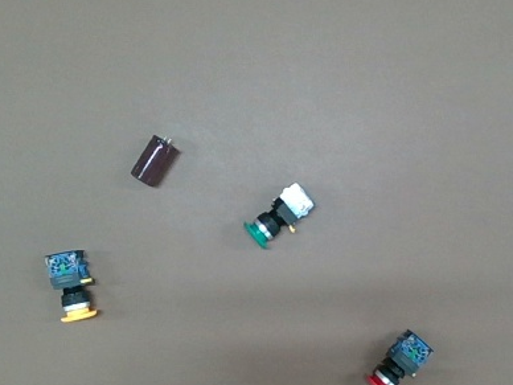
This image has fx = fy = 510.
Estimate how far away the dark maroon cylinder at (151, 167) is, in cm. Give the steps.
Physical span ≈ 5.4 cm
Edge pixels: (142, 182), (168, 141)
Span in the image = √((168 - 142)² + (182 - 141)²) = 49 px
Distance = focal length · physical span / span in the image = 510 · 5.4 / 49 = 56.2 cm
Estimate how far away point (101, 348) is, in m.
0.606
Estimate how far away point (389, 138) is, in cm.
58.9
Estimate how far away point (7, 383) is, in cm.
60.7
